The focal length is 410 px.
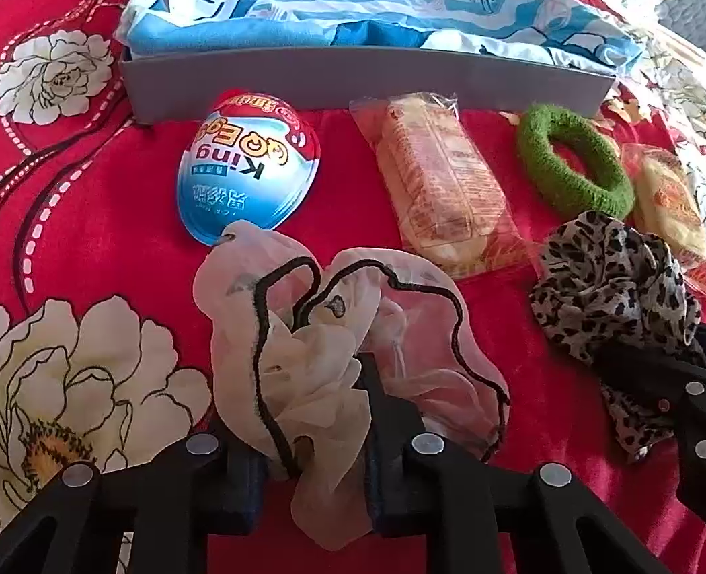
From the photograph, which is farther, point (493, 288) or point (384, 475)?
point (493, 288)

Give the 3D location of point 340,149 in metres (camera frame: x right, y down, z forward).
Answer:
(-0.005, -0.064, 0.187)

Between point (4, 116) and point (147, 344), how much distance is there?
17.8 centimetres

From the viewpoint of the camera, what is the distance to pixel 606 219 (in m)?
0.142

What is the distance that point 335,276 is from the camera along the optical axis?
4.26 inches

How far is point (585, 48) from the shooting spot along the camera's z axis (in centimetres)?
21.3

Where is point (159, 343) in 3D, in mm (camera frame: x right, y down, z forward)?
(-66, 20, 131)

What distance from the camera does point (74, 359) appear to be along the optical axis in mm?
122

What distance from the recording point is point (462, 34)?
19.0 cm

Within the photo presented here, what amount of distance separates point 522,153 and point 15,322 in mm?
237

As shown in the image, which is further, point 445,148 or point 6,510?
point 445,148

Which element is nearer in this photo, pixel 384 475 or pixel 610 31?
pixel 384 475

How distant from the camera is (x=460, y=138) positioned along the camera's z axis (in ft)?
0.557

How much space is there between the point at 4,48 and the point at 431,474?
326 mm

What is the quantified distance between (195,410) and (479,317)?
10.2cm

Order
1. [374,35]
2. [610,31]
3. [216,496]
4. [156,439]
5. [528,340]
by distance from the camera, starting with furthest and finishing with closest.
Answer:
[610,31] > [374,35] > [528,340] > [156,439] > [216,496]

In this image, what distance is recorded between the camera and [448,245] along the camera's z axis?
149 mm

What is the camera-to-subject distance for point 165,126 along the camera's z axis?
18.2cm

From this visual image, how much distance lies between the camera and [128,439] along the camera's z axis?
0.115m

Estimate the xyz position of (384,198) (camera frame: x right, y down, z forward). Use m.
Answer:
(0.014, -0.037, 0.175)

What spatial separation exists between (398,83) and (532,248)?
10.8 cm

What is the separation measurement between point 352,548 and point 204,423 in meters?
0.060

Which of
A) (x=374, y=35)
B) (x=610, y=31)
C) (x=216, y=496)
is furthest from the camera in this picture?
(x=610, y=31)
